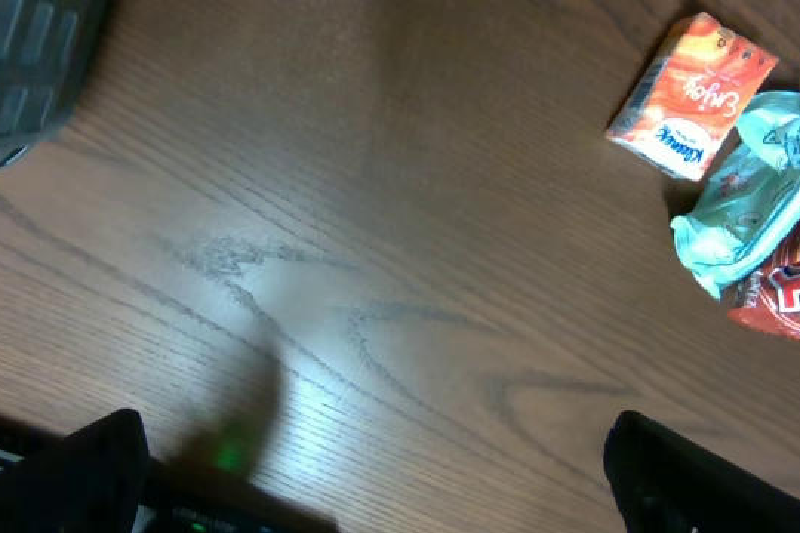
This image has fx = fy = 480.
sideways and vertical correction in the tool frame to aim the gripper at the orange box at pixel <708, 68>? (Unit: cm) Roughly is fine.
right by 18 cm, up by 6 cm
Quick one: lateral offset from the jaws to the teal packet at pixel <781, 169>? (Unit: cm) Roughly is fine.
right by 22 cm
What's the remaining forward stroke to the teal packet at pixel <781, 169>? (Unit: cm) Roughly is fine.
19 cm
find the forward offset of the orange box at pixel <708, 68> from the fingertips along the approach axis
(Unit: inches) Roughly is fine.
8 in
